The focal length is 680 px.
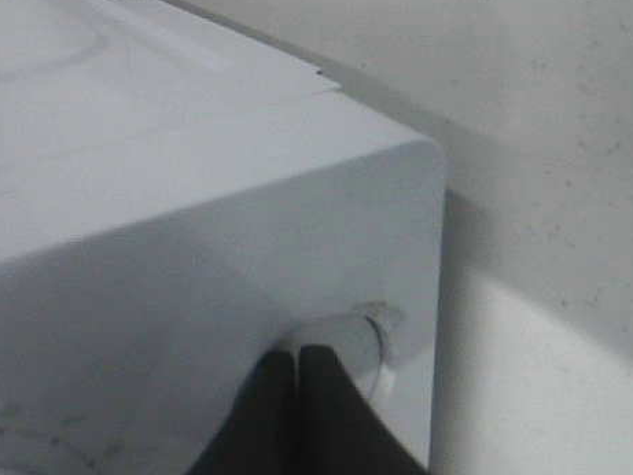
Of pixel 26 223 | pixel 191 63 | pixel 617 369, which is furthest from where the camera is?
pixel 191 63

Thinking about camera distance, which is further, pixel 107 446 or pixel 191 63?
pixel 191 63

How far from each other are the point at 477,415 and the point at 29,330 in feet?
0.34

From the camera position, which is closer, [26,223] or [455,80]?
[26,223]

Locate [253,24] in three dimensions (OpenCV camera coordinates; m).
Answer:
(-0.019, -0.065, 0.206)

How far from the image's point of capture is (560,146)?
0.12 metres

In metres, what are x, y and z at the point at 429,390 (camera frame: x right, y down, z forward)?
(0.022, 0.031, 0.140)

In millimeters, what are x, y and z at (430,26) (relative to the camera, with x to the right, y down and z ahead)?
(23, -43, 142)

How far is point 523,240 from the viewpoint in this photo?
13.1 centimetres

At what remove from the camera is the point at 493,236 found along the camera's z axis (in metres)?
0.14

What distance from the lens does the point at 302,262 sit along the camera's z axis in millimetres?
110

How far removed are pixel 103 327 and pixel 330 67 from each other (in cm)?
10.7

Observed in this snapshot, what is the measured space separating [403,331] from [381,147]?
36 mm

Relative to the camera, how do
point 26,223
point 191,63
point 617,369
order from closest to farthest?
point 26,223 → point 617,369 → point 191,63

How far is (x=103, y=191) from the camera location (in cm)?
9.9

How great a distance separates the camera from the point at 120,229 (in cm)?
9.2

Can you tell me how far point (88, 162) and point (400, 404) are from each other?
75 mm

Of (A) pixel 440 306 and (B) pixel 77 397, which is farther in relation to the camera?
(A) pixel 440 306

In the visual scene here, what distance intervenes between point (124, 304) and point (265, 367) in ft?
0.08

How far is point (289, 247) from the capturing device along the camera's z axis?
0.352ft

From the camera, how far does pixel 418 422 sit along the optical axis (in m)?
0.14

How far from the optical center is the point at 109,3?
0.21m
